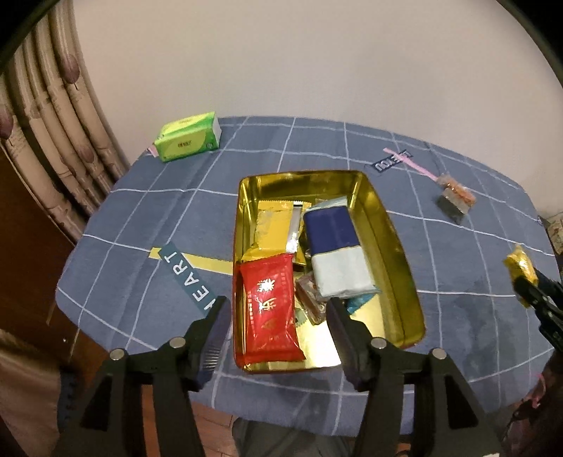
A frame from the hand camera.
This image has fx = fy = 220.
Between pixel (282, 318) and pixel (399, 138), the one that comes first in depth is pixel (282, 318).
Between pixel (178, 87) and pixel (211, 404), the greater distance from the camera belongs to pixel (178, 87).
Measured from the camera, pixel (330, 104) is 43.8 cm away.
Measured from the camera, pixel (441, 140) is 40.6 cm away.
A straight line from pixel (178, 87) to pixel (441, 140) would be 74.0 cm long.
